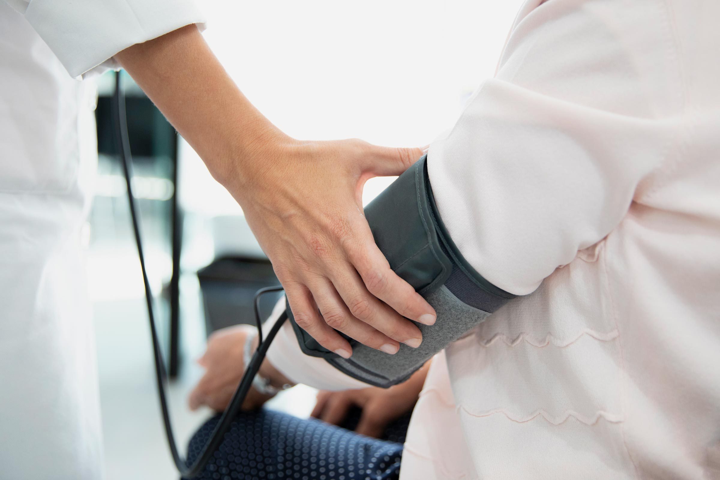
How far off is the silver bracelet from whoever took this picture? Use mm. The silver bracelet lies at roughly 638 millimeters from the camera.
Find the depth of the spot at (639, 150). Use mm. From where the picture was taken, the spot at (639, 150) is about 342 millimeters away.
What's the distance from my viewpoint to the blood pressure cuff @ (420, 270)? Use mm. The depth at the blood pressure cuff @ (420, 270) is 409 millimeters.
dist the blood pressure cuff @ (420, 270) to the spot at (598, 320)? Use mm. The blood pressure cuff @ (420, 270) and the spot at (598, 320) sit about 124 millimeters from each other.
